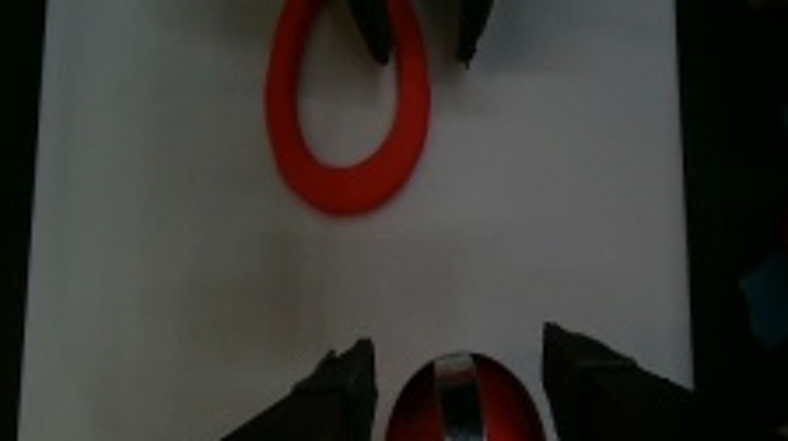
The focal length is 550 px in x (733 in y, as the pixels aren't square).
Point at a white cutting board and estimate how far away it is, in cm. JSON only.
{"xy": [180, 288], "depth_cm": 21.3}
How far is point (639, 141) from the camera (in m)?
0.212
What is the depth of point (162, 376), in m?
0.210
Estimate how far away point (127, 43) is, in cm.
22.4
